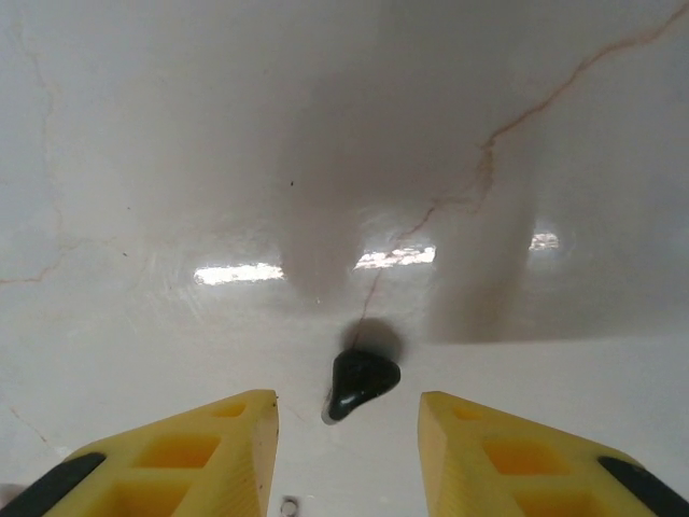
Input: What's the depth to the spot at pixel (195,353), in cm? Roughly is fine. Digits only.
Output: 12
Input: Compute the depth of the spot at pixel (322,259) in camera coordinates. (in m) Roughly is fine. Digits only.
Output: 0.10
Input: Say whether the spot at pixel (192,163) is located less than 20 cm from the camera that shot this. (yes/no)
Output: Yes.
